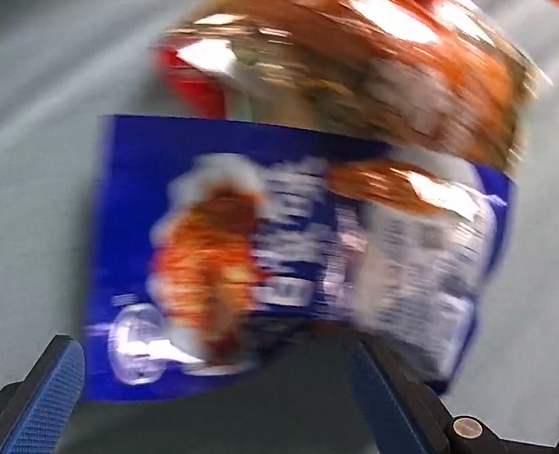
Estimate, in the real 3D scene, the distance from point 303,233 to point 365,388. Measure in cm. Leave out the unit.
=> 6.4
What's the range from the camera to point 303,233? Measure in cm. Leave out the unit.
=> 15.0
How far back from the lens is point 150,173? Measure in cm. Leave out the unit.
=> 14.5
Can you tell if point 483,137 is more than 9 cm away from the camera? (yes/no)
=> yes
